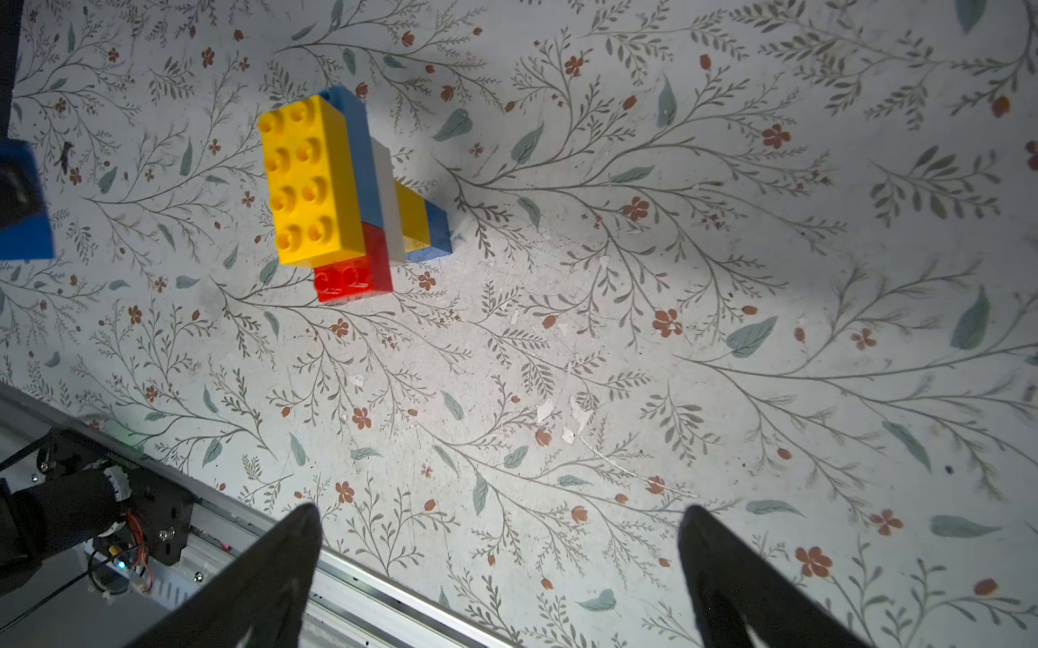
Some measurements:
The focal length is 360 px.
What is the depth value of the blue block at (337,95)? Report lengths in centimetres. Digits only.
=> 17.3
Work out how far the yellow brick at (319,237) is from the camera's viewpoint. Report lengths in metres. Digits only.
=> 0.156
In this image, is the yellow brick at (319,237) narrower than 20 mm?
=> no
